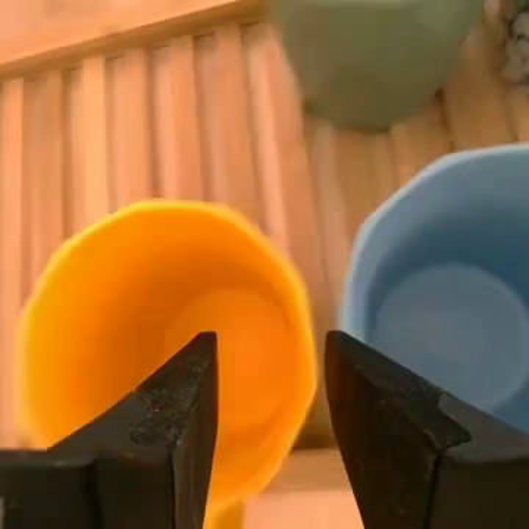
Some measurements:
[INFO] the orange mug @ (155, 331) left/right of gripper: left
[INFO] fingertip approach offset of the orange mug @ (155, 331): 83 mm
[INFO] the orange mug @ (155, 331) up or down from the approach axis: down
